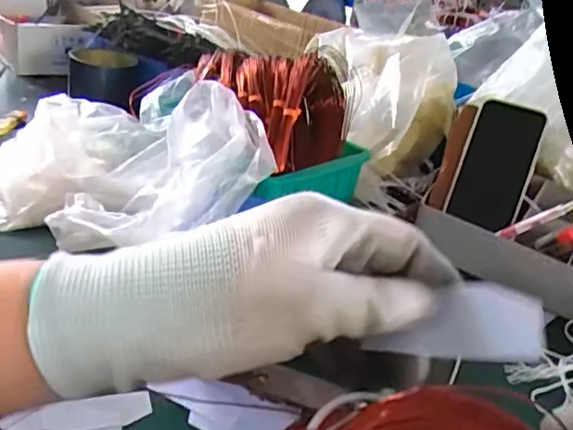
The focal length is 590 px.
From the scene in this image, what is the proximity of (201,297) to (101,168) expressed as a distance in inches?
16.38

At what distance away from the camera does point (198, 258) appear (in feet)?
0.698

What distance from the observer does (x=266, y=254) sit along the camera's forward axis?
0.210 meters

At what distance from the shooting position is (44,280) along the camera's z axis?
213 mm

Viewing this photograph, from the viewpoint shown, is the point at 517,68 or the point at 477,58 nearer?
the point at 517,68

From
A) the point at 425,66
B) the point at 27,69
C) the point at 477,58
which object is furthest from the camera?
the point at 477,58

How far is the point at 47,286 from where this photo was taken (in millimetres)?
210

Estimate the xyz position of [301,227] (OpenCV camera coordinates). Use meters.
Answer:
(0.006, 0.005, 0.228)

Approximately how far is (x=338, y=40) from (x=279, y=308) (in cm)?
68.9

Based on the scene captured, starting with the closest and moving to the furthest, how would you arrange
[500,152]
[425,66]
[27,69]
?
[500,152]
[425,66]
[27,69]

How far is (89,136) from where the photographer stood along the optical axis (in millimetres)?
662

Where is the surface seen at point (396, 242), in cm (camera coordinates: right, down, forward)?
(4.5, 1.1, 24.3)

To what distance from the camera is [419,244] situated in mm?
244

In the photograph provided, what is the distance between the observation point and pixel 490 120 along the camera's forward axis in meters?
0.652

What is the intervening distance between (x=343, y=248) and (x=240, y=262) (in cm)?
4.6

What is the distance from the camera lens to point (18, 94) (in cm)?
87.2

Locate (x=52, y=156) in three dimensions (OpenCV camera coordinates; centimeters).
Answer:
(-23.0, -5.8, 57.8)

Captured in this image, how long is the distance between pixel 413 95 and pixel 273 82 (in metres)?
0.166

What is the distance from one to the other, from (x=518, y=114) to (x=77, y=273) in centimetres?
55.6

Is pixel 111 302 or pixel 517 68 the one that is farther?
pixel 517 68

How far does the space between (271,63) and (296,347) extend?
1.716 feet

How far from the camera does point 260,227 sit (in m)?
0.215

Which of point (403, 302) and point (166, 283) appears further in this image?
point (403, 302)
